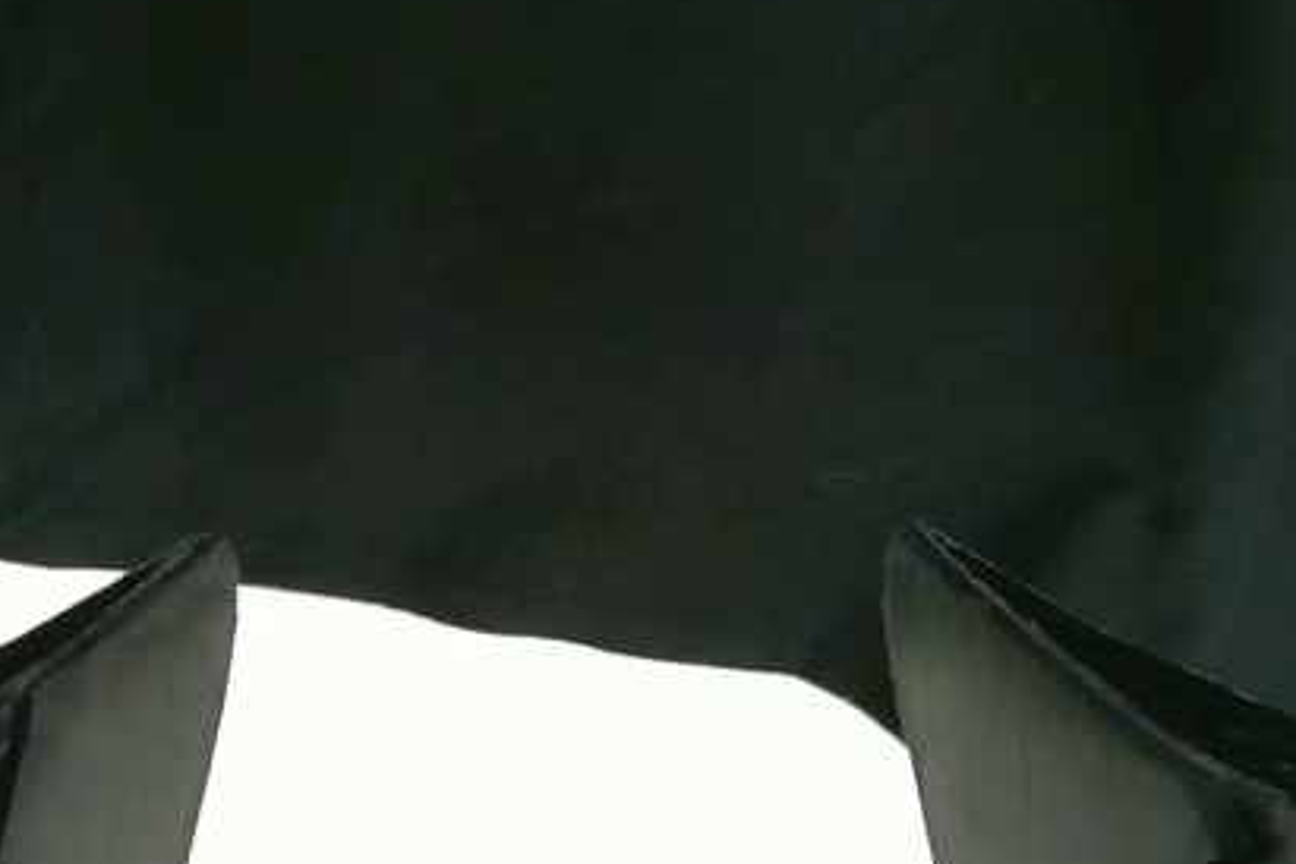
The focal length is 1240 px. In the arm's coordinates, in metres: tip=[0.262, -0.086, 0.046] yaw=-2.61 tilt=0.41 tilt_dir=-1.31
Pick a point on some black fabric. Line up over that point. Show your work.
Black fabric: at (556, 146)
Going straight down, the gripper lands at: (530, 426)
Error right in the image ≈ 0.004 m
Error up in the image ≈ 0.042 m
Image right, in the arm's axes = (cos(yaw), sin(yaw)) = (cos(-2.61), sin(-2.61)) = (-0.862, -0.507)
Image up, in the arm's axes = (-sin(yaw), cos(yaw)) = (0.507, -0.862)
Move = error right * image right + error up * image up = 0.004 * (-0.862, -0.507) + 0.042 * (0.507, -0.862) = (0.018, -0.038) m
Goal = tip + move = (0.262, -0.086) + (0.018, -0.038) = (0.280, -0.124) m
Length of the move = sqrt(0.018^2 + (-0.038)^2) = 0.042 m
Lined up before moving (within 0.02 m)? 0.042 >= 0.02, so no
